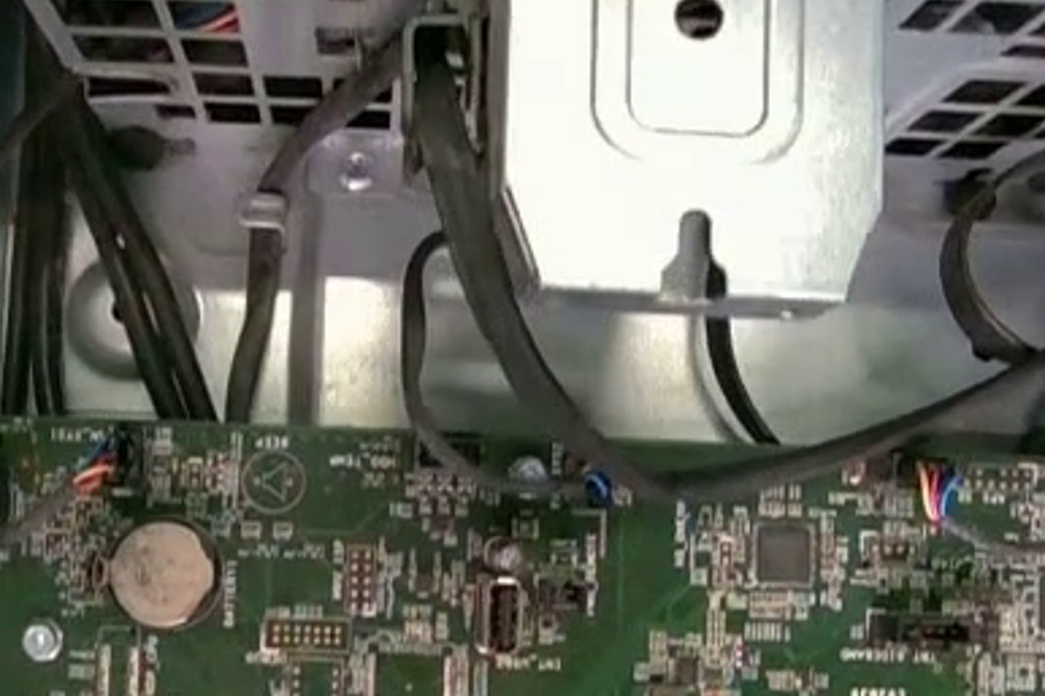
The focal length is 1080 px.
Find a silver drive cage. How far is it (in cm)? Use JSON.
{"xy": [688, 63], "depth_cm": 13.4}
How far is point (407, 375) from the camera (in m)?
0.213
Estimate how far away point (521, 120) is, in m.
0.134
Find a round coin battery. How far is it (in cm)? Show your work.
Position in the image: (166, 570)
Endpoints: (104, 574), (220, 574)
Apparent span = 220 - 104 = 116 px
Physical span ≈ 2.2 cm
Distance = focal length × physical span / apparent span = 1080 × 2.2 / 116 = 20.5 cm
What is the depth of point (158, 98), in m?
0.210
